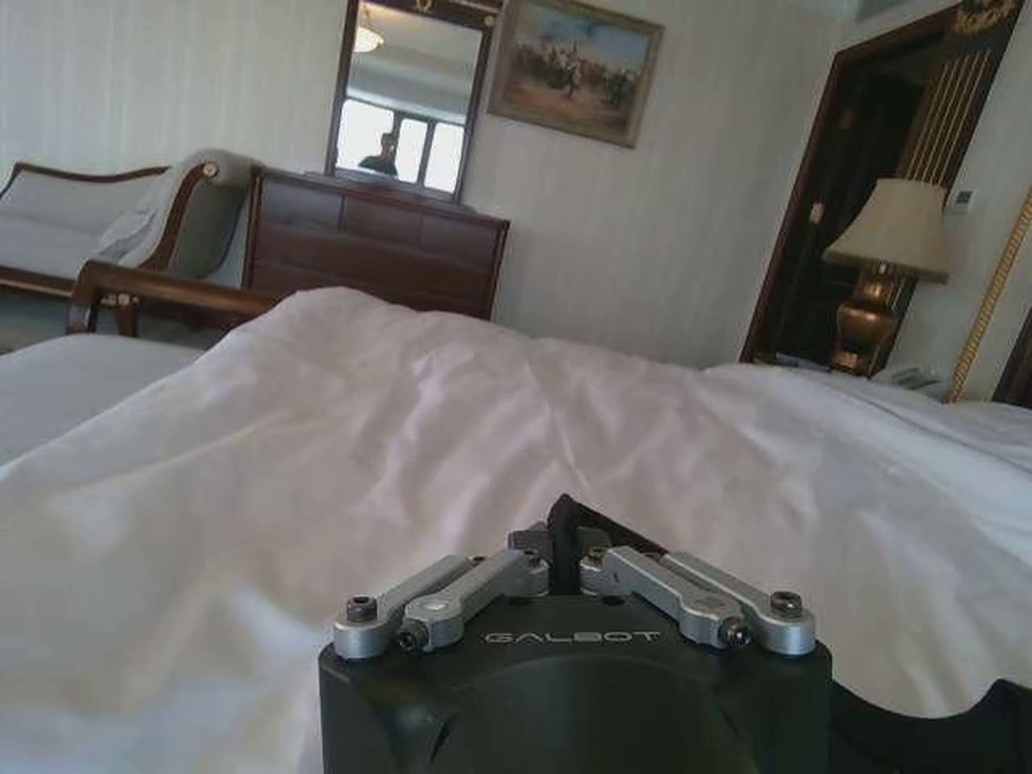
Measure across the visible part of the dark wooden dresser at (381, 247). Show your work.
True span ≈ 112.1 cm
Edge pixels: (251, 229), (498, 264)
Span in the image = √((498 − 251)² + (264 − 229)²) = 249 px
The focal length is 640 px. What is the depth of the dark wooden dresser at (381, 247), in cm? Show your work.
Distance = focal length × true span ÷ span in the image = 640 × 112.1 ÷ 249 = 288.1 cm
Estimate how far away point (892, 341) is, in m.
2.586
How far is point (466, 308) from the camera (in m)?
3.041
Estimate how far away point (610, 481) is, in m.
0.705
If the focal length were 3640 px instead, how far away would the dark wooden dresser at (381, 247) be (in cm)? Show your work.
Distance = focal length × true span ÷ span in the image = 3640 × 112.1 ÷ 249 = 1638.7 cm
